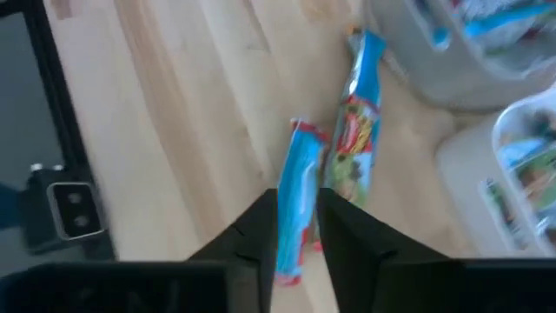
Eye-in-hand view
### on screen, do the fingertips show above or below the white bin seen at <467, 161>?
The fingertips appear below the white bin seen at <467, 161> in the frame.

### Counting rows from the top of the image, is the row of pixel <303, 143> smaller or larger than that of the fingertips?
The row number is smaller for pixel <303, 143>.

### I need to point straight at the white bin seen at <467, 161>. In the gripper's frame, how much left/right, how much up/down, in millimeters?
The gripper should go 129 mm to the right and 21 mm down.

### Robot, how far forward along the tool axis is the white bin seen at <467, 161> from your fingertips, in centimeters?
I'd say 9.6 cm.

